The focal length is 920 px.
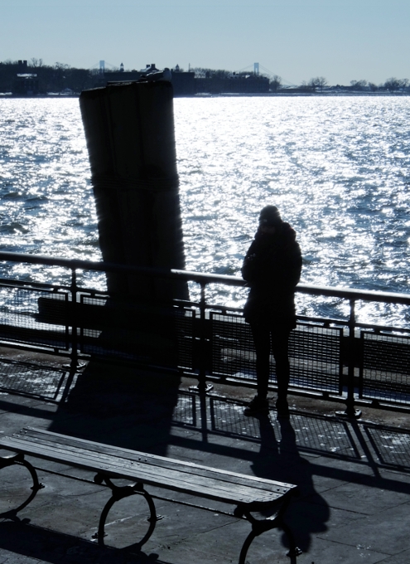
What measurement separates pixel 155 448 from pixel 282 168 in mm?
67356

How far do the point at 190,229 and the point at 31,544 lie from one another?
3566cm

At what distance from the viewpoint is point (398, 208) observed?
153 feet

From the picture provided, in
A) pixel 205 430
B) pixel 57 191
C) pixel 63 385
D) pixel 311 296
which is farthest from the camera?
pixel 57 191

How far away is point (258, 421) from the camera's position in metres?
6.86

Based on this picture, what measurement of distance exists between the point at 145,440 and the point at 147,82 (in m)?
3.65

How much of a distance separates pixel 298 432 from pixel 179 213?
326 centimetres

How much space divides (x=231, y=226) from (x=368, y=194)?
14.9 meters

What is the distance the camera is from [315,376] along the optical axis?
23.8ft

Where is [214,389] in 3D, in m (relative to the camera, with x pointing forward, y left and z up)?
(7.76, -0.08, -0.90)

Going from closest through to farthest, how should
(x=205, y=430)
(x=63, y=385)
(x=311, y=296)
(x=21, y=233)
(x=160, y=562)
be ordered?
(x=160, y=562) → (x=205, y=430) → (x=63, y=385) → (x=311, y=296) → (x=21, y=233)

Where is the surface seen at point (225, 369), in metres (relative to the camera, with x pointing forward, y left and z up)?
(7.67, -0.17, -0.73)

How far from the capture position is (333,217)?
4416cm

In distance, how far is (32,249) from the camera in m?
34.6

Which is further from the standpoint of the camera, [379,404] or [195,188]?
[195,188]

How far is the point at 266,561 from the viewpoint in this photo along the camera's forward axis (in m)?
4.49

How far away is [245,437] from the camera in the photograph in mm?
6469

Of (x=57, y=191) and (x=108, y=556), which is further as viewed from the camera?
(x=57, y=191)

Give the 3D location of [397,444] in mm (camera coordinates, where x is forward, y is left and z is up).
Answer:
(6328, -1321, -1113)

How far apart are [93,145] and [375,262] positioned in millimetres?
23848

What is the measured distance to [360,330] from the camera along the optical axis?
7.11 meters

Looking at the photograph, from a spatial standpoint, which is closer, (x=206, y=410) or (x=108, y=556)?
(x=108, y=556)

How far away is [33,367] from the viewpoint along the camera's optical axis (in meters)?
8.44
